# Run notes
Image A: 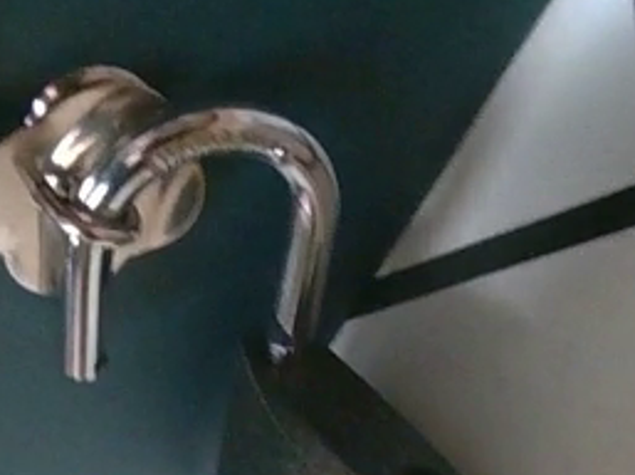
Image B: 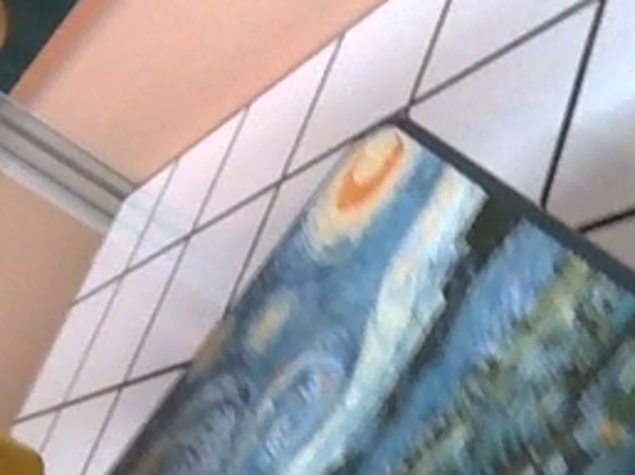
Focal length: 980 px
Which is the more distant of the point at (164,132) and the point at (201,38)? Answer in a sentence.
The point at (164,132), it's more distant.
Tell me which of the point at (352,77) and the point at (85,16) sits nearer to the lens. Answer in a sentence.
Pretty sure it's the point at (352,77).
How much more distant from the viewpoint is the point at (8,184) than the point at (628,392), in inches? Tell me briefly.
27.3 inches farther.
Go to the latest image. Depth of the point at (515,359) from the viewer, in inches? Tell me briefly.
5.2 inches or so.
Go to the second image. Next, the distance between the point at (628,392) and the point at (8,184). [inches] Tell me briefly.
approx 29.7 inches
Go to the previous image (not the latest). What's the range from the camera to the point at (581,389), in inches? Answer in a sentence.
I'd say 3.8 inches.
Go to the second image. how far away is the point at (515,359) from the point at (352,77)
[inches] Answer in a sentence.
That's roughly 14.6 inches.
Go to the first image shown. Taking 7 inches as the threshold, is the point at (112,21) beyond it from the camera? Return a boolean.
false
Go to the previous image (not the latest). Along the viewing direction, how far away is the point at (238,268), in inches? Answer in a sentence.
The camera is 4.2 inches from the point at (238,268).
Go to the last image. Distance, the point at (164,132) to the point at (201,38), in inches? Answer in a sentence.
It comes to 4.7 inches.
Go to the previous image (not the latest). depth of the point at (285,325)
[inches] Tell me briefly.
Depth: 4.2 inches.
